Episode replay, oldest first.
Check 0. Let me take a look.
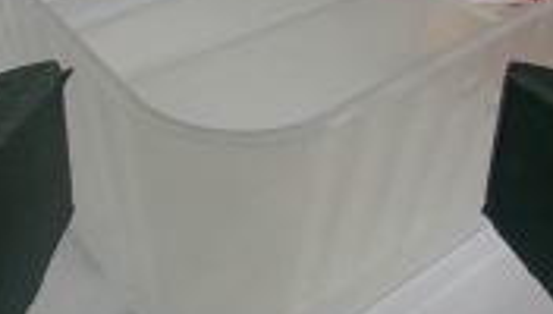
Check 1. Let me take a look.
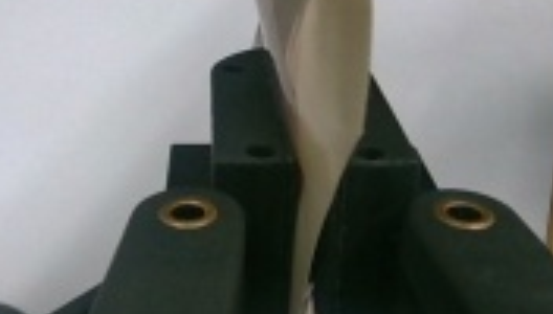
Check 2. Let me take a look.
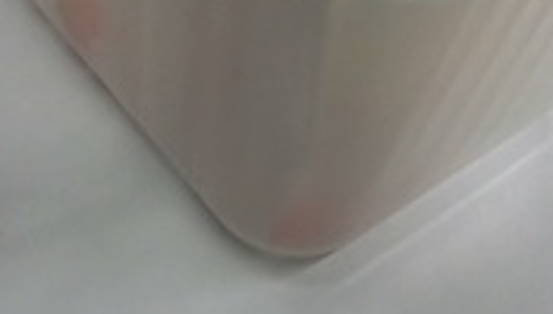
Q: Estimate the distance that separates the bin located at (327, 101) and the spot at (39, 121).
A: In the real scene, the bin located at (327, 101) and the spot at (39, 121) are separated by 106 millimetres, point to point.
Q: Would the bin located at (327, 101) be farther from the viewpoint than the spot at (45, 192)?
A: no
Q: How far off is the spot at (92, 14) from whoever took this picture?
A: The spot at (92, 14) is at a depth of 180 millimetres.
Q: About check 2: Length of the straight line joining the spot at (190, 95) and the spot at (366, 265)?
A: Between the spot at (190, 95) and the spot at (366, 265), the distance is 64 millimetres.
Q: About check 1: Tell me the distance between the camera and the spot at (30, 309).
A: From the look of it, the spot at (30, 309) is 248 millimetres from the camera.
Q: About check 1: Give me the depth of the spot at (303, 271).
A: The range from the camera to the spot at (303, 271) is 88 millimetres.
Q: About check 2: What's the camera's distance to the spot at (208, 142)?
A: The spot at (208, 142) is at a depth of 156 millimetres.
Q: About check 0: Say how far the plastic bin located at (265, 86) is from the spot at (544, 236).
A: Taking depth into account, the plastic bin located at (265, 86) and the spot at (544, 236) are 114 millimetres apart.
